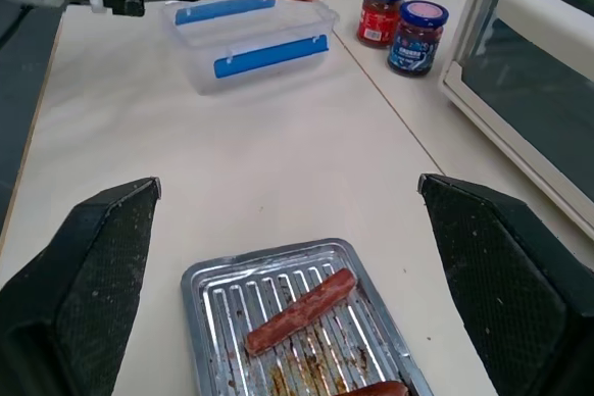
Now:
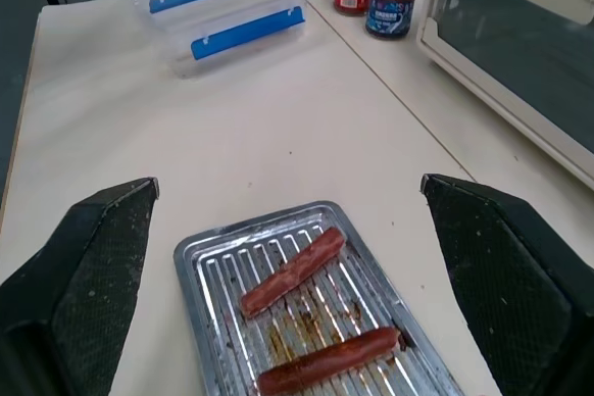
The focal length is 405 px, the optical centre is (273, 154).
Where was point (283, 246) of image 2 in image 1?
[292, 282]
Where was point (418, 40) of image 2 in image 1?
[441, 81]
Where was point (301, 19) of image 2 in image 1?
[325, 48]
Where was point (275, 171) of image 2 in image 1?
[288, 202]
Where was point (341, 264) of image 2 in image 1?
[350, 308]
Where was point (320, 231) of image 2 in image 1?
[331, 270]
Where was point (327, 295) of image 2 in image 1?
[333, 339]
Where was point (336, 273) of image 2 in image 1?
[344, 316]
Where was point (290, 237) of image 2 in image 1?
[300, 273]
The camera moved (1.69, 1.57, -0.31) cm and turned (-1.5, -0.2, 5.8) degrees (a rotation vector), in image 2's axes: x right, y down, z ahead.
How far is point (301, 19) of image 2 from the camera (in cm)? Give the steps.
In image 1: (325, 48)
Lens distortion: small
Without the rotation = (325, 48) rotated by (1.5, 0.2, -5.8) degrees = (315, 32)
Shift in x = 315 - 301 = 14 px
Pixels from centre = 315 - 273 = 42 px
Depth = (focal length × move right - pixels from centre × move ahead) / shift = (405 × 1.69 - 42 × (-0.31)) / 14 = (684.45 - (-13.02)) / 14 = 697.47 / 14 = 49.8 cm
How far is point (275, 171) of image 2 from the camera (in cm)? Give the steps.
In image 1: (288, 202)
Lens distortion: small
Without the rotation = (288, 202) rotated by (1.5, 0.2, -5.8) degrees = (294, 189)
Shift in x = 294 - 275 = 19 px
Pixels from centre = 294 - 273 = 21 px
Depth = (focal length × move right - pixels from centre × move ahead) / shift = (405 × 1.69 - 21 × (-0.31)) / 19 = (684.45 - (-6.51)) / 19 = 690.96 / 19 = 36.4 cm
